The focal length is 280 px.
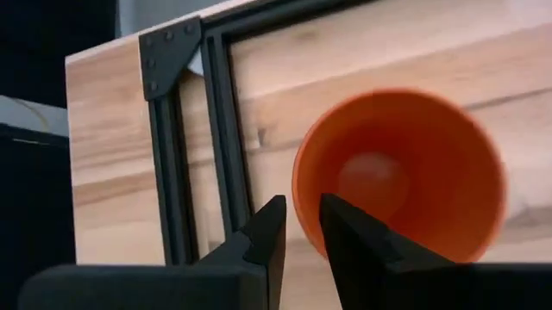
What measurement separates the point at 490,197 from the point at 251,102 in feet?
0.590

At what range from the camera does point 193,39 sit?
0.242 meters

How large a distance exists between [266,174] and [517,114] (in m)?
0.183

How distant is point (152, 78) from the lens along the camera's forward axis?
0.808ft

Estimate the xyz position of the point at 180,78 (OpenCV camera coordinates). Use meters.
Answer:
(-0.091, -0.074, 0.260)

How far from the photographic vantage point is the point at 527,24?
0.193 meters

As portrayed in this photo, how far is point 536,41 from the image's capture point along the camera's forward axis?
19.1 cm

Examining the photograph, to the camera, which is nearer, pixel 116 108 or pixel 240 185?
pixel 240 185

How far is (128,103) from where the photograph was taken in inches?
10.24

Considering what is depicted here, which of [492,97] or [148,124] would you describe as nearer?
[492,97]

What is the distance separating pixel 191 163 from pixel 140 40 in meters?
0.124

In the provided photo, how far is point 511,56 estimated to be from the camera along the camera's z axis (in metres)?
0.194

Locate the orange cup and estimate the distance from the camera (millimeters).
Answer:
(398, 172), 188 millimeters

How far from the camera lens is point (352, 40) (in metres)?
0.223

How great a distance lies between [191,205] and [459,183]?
0.196 metres

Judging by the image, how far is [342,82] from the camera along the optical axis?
0.222m

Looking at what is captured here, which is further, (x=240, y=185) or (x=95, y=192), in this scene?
(x=95, y=192)

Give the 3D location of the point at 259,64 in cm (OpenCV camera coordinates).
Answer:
(-1.6, -8.1, 24.1)
